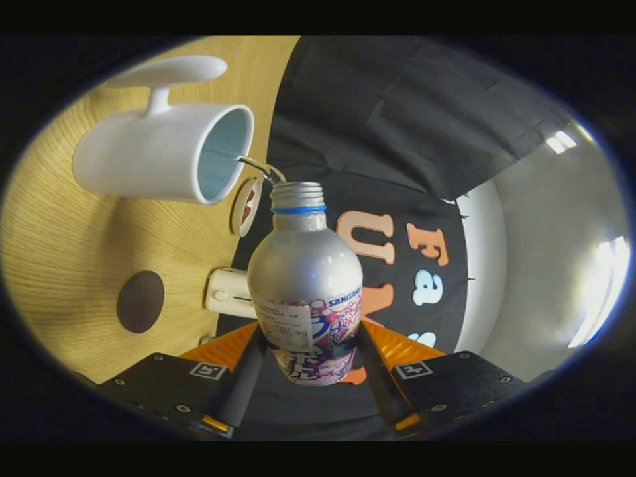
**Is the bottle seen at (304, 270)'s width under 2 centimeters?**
nope

